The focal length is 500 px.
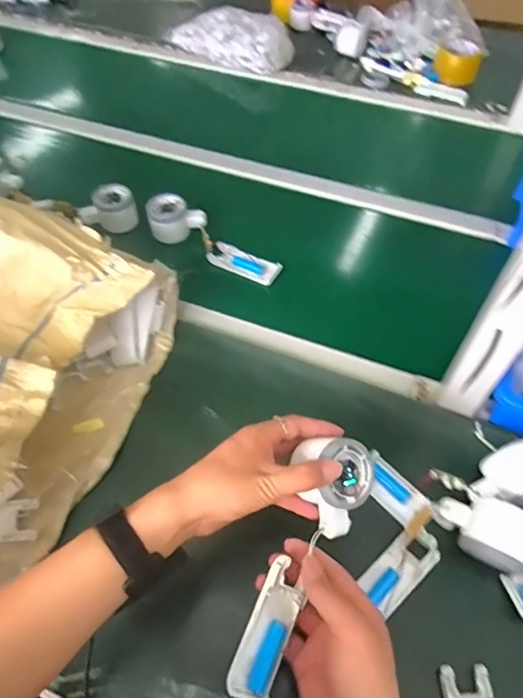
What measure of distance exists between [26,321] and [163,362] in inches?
6.60

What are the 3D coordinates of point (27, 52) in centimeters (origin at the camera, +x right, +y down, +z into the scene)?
(-60.7, -76.8, 129.5)

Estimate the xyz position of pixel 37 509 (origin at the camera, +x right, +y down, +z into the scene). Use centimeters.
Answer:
(-23.1, 16.6, 51.6)

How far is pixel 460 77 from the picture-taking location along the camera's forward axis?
1.152 meters

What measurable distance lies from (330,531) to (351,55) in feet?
3.748

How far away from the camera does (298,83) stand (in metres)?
1.178

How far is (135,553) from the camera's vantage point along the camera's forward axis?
1.203 feet

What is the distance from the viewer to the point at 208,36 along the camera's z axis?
46.83 inches

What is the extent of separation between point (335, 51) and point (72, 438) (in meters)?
1.089

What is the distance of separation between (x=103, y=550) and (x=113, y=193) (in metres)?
0.586

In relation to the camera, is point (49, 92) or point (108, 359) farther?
point (49, 92)

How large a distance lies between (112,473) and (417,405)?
1.194 ft

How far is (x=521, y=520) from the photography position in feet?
1.559

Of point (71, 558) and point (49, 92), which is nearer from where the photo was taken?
point (71, 558)

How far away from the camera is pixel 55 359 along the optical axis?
52.4 centimetres

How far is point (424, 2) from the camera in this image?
1.184 m

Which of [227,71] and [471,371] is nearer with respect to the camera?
[471,371]

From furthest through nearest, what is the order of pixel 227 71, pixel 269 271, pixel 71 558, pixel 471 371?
pixel 227 71, pixel 269 271, pixel 471 371, pixel 71 558

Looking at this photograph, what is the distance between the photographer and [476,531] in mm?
475

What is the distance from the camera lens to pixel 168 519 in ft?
1.224

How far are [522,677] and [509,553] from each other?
10.3cm

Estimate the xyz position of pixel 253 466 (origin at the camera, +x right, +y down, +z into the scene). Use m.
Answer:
(-0.007, 0.093, 0.392)

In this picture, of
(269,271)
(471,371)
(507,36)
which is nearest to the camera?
(471,371)
